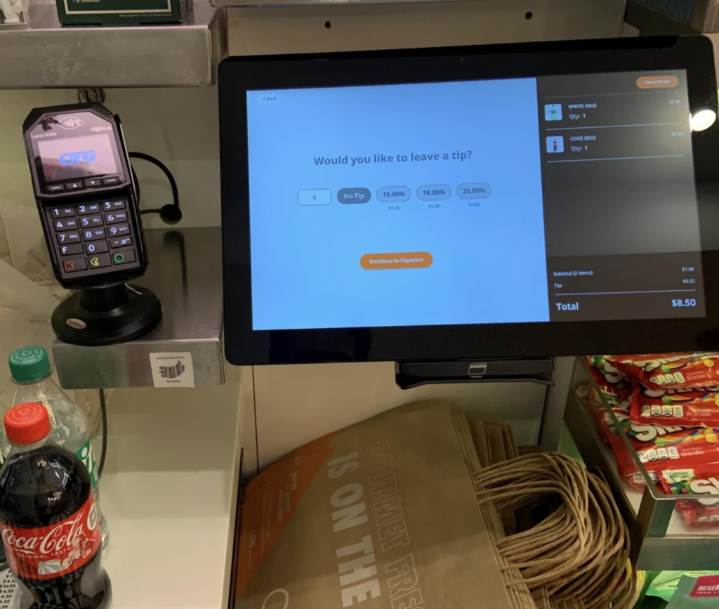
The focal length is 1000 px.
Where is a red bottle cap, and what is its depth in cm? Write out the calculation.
Location: (27, 423)
Opposite edges: (5, 432), (47, 414)
Size in pixels = sqrt((47 - 5)**2 + (432 - 414)**2) = 46 px
Real size ~ 3.0 cm
Depth = focal length * real size / size in pixels = 1000 * 3.0 / 46 = 65.2 cm
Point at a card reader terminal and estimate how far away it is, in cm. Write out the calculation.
Location: (90, 222)
Opposite edges: (66, 105), (114, 343)
Size in pixels = sqrt((114 - 66)**2 + (343 - 105)**2) = 243 px
Real size ~ 17.4 cm
Depth = focal length * real size / size in pixels = 1000 * 17.4 / 243 = 71.6 cm
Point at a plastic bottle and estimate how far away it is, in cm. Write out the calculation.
Location: (57, 413)
Opposite edges: (19, 349), (107, 551)
Size in pixels = sqrt((107 - 19)**2 + (551 - 349)**2) = 220 px
Real size ~ 16.9 cm
Depth = focal length * real size / size in pixels = 1000 * 16.9 / 220 = 76.8 cm
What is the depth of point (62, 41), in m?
0.70
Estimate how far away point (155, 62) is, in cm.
70.5
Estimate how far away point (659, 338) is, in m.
0.73
